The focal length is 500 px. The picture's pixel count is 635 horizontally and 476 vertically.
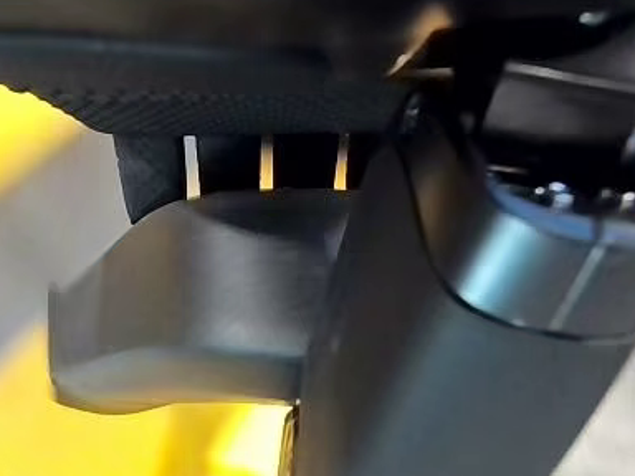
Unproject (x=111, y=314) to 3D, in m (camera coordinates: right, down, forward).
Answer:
(-0.042, 0.016, 0.097)

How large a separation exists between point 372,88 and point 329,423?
0.049m

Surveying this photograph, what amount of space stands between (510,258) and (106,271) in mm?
81

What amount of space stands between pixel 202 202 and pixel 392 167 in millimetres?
47

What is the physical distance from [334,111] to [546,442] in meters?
0.052

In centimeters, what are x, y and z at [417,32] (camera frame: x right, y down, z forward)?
(1.0, -2.2, 5.4)

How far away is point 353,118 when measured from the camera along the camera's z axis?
0.073 metres

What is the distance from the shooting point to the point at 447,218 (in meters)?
0.057

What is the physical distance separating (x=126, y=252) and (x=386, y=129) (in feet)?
0.195

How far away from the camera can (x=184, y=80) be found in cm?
5.9

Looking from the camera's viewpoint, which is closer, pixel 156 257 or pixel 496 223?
pixel 496 223

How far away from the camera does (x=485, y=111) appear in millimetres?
56

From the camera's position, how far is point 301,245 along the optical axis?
9.2cm

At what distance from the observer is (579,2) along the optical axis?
5.0 cm

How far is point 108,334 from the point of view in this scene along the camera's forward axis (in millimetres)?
96

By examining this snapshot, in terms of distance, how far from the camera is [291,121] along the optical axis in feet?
0.246

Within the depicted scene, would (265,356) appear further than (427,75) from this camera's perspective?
Yes

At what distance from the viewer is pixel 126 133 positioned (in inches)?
3.32

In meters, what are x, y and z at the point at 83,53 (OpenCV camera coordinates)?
(-0.027, -0.021, 0.055)

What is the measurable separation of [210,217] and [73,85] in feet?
0.127

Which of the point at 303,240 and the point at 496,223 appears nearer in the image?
the point at 496,223
